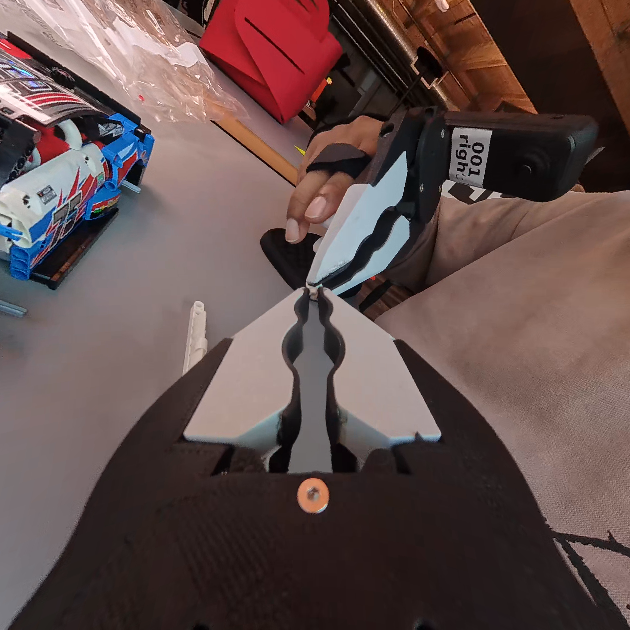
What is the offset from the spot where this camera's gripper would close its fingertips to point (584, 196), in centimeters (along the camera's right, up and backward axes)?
(29.8, 11.7, -14.0)

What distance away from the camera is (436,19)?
14.450 feet

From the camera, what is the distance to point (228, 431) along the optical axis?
0.065 metres

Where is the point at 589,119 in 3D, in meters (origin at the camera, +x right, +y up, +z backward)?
(0.151, 0.107, -0.145)

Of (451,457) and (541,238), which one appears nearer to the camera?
(451,457)

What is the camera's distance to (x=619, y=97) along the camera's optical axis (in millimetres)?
2946

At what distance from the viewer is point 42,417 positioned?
0.119m

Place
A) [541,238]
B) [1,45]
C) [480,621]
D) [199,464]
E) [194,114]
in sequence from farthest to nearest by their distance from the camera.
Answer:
1. [194,114]
2. [541,238]
3. [1,45]
4. [199,464]
5. [480,621]

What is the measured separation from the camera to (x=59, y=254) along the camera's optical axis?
0.164 metres

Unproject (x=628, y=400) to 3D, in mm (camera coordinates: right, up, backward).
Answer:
(194, -53, -164)

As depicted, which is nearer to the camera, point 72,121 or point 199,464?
point 199,464

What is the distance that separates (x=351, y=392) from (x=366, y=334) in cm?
2.9

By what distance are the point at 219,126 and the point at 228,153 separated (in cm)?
12.5

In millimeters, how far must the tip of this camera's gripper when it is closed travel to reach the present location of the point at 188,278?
134

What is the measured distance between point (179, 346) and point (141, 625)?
0.536ft

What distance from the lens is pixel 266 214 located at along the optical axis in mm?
417

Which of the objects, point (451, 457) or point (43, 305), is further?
point (43, 305)

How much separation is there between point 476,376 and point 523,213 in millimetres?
231

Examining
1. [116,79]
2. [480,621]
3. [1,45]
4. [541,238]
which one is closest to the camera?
[480,621]

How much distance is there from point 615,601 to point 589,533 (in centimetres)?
2.8

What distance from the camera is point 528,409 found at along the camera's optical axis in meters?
0.189

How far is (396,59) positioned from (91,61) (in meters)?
6.466

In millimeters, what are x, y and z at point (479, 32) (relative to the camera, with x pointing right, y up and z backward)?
(2467, 4238, -3963)

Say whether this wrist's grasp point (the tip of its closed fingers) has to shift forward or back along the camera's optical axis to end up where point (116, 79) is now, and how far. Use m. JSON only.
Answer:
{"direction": "forward", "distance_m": 0.179}

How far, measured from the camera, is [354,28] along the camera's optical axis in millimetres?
4784

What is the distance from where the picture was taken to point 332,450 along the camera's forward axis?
20.6 cm

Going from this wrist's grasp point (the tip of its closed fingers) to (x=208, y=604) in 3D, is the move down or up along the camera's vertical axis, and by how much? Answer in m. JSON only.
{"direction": "down", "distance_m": 0.056}
